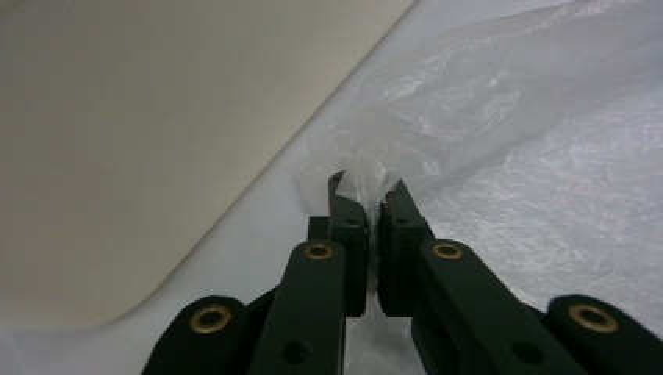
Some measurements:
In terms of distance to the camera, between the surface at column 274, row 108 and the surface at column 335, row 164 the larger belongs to the surface at column 274, row 108.
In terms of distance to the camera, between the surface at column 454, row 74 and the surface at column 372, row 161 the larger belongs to the surface at column 454, row 74.
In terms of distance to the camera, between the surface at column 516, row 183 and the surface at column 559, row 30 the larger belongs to the surface at column 559, row 30.
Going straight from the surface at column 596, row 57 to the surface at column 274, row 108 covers 133mm.
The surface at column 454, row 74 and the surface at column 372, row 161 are 59mm apart.
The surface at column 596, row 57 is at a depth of 130mm.
